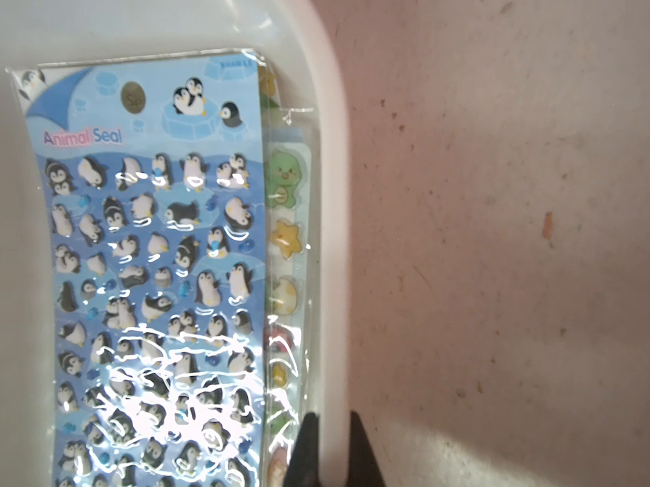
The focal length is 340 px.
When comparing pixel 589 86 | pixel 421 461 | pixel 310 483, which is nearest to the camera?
pixel 310 483

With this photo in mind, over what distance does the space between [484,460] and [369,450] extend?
0.176 feet

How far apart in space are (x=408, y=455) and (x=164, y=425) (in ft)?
0.31

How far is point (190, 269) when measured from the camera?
127 millimetres

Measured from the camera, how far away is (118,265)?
5.26 inches

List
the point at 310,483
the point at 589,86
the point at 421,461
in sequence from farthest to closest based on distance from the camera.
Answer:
the point at 421,461 → the point at 589,86 → the point at 310,483

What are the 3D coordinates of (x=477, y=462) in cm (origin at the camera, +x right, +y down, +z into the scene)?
(4.9, 6.5, 11.0)

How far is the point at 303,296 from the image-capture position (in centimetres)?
12.5

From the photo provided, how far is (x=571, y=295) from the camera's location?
0.10 metres

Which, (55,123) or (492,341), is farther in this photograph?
(55,123)

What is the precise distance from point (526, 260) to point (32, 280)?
188mm

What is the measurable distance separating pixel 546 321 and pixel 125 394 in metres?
0.15

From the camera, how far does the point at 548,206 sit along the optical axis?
98 millimetres

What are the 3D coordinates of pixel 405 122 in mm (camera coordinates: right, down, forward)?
(27, -38, 115)

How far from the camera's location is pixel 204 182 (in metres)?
0.12

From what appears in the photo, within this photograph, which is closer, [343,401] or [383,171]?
[343,401]

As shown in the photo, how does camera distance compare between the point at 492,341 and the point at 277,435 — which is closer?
the point at 492,341

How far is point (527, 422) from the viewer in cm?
10.3

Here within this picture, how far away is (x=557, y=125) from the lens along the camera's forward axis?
96mm

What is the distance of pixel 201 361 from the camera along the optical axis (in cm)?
13.1

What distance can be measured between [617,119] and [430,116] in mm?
49

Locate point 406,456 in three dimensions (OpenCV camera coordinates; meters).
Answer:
(0.028, 0.069, 0.120)

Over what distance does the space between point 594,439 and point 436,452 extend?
0.04 metres
